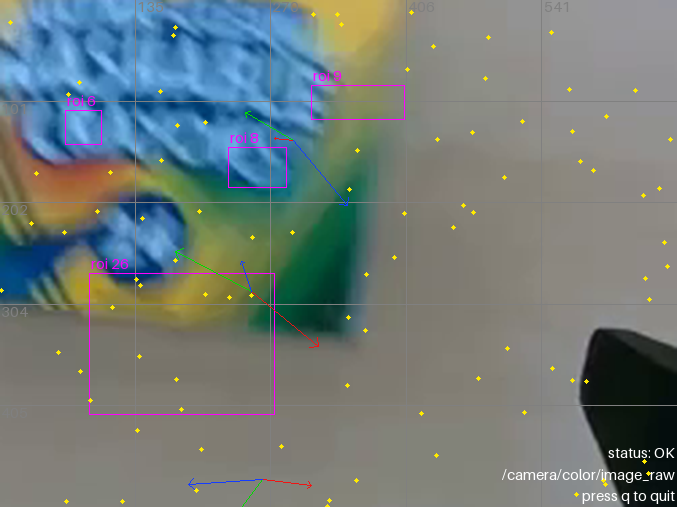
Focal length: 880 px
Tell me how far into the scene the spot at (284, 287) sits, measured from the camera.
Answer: 0.144 metres
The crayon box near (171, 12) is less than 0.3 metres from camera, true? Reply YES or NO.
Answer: YES
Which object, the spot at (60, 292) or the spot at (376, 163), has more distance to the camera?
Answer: the spot at (376, 163)
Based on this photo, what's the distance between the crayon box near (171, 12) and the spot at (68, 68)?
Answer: 0.019 metres
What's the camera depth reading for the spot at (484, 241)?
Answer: 0.176 metres
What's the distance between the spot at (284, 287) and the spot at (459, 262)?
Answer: 0.045 metres
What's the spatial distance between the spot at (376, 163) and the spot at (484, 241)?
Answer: 0.026 metres
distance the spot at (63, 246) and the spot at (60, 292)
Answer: 0.008 metres
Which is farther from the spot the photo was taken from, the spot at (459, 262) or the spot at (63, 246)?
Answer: the spot at (459, 262)
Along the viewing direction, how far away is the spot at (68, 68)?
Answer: 0.134 metres
